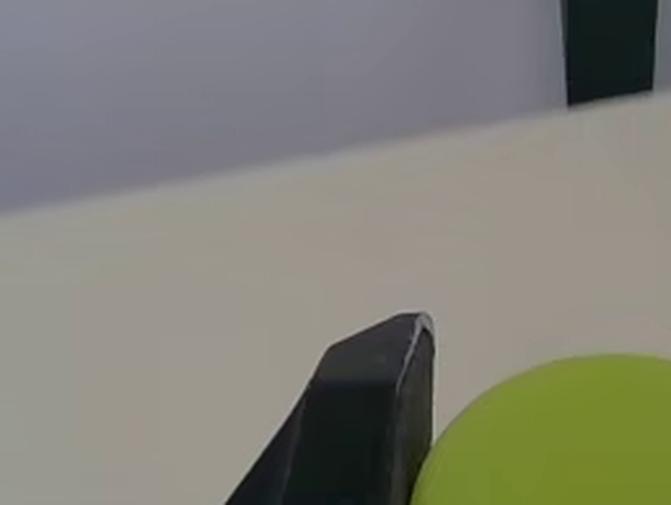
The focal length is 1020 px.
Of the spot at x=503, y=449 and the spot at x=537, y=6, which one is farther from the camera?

spot at x=537, y=6

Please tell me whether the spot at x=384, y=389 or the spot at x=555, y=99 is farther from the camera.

spot at x=555, y=99

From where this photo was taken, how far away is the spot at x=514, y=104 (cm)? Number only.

74.8

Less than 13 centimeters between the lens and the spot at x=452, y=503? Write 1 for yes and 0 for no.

1

